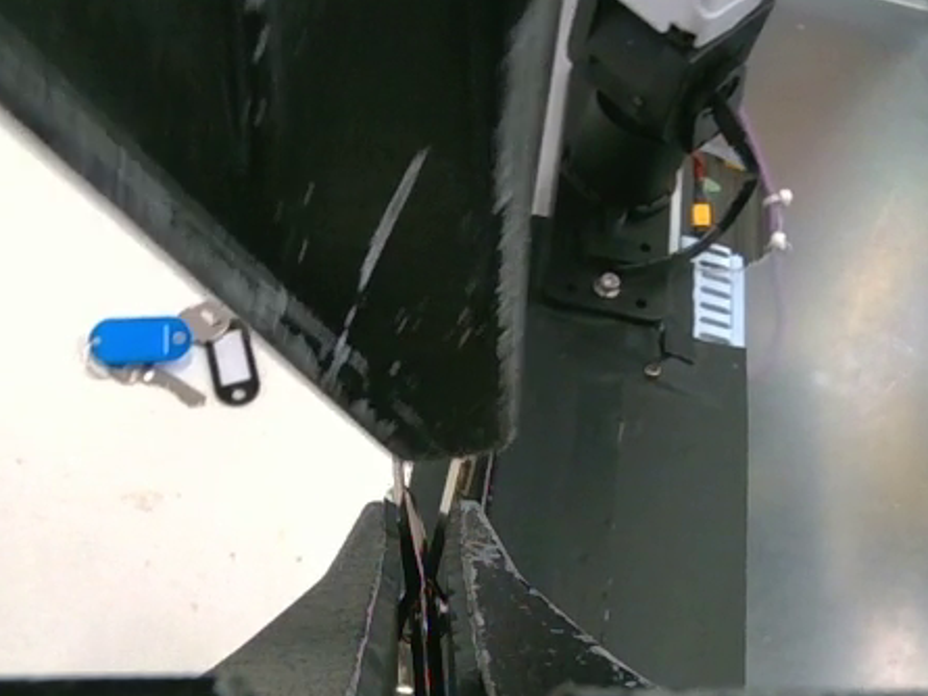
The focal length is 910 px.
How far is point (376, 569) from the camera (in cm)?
10.9
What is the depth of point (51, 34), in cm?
7.1
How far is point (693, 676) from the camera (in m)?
0.41
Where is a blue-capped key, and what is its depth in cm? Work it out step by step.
Position in the image: (128, 340)
Opposite edges: (88, 345), (190, 339)
Size in the image = √((190 − 88)² + (345 − 339)²) = 102 px
Actual size ≈ 4.7 cm
Depth = focal length × actual size ÷ size in the image = 910 × 4.7 ÷ 102 = 41.9 cm
